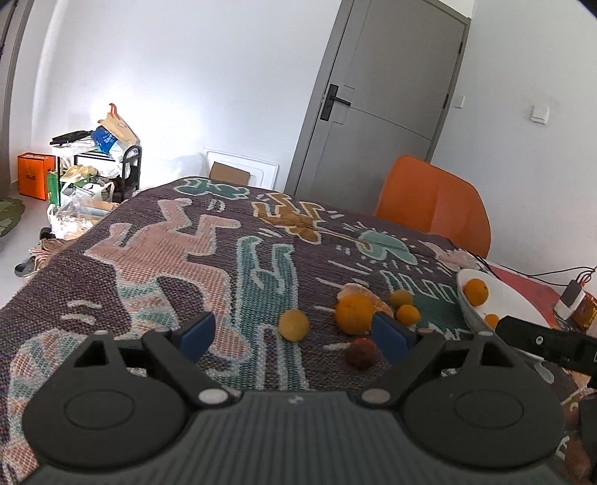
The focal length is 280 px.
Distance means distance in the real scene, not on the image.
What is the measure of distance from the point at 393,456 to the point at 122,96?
6.830 feet

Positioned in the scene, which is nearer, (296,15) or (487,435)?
(487,435)

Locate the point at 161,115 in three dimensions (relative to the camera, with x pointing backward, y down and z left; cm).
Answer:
(-148.6, -86.5, 86.2)

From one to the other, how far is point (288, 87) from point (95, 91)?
54.13 inches

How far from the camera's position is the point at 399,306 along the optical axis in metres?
0.296

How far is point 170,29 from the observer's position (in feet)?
3.949

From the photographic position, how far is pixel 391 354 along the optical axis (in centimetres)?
11.8

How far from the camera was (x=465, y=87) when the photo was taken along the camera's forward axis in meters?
1.307

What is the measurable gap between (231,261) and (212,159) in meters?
1.534

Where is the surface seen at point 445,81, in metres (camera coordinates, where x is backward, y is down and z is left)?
(-1.417, -1.136, -1.014)

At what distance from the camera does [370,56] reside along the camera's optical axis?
53.66 inches

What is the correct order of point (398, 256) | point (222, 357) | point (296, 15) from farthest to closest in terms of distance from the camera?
1. point (296, 15)
2. point (398, 256)
3. point (222, 357)

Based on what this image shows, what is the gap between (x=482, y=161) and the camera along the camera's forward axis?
1.174 m

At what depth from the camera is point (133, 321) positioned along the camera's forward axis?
18.7cm

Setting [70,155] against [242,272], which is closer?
[242,272]

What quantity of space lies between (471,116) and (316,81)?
96.2 cm

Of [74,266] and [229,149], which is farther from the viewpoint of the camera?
[229,149]

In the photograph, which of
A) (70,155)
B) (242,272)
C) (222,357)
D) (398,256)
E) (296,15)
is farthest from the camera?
(70,155)

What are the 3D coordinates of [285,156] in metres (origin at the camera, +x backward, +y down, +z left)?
(-1.671, -0.578, 0.064)

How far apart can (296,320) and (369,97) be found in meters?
1.685

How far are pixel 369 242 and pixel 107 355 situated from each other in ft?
1.401

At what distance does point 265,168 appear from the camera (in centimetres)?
168.1

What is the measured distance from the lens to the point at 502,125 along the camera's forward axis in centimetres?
101.2
